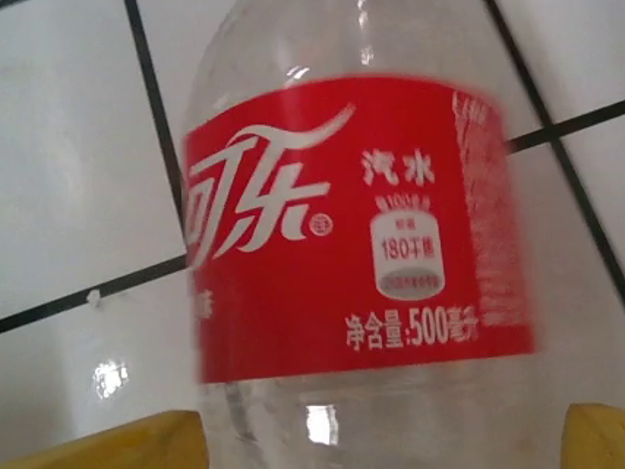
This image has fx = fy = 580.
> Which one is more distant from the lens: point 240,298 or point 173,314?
point 173,314
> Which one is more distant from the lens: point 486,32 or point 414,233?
point 486,32
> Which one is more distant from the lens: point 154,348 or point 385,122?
point 154,348
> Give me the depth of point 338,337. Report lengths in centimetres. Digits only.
8.3
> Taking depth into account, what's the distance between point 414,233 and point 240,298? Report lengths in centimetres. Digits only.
2.8
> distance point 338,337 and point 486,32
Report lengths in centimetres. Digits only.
11.3
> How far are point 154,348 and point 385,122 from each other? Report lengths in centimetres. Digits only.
9.5
